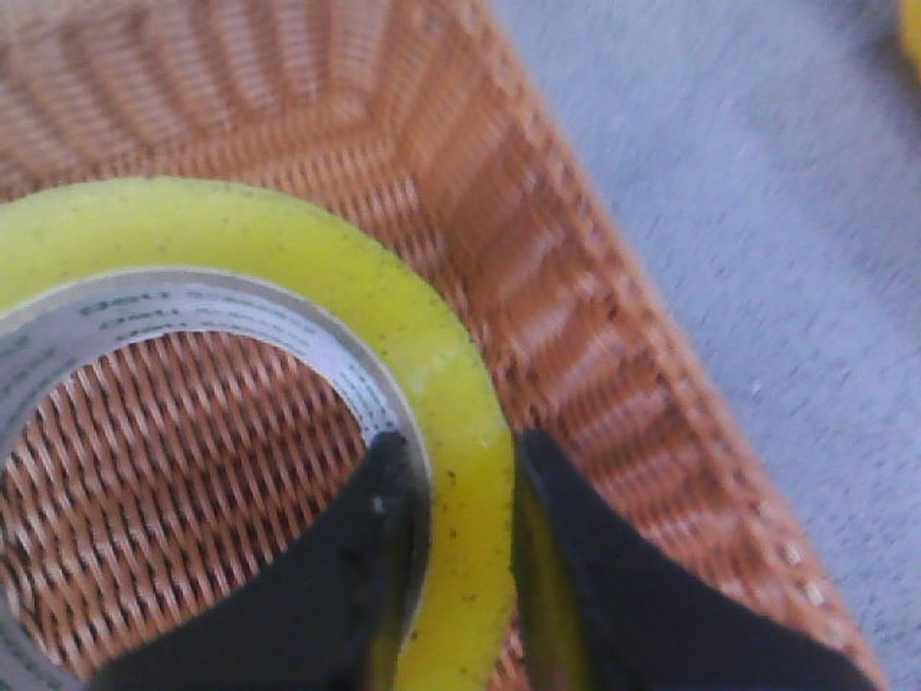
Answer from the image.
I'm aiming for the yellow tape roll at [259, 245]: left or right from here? Left.
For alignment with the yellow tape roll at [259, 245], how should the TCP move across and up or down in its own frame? Left: 3.1 centimetres / up: 4.4 centimetres.
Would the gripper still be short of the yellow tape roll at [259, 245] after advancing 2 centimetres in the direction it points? No.
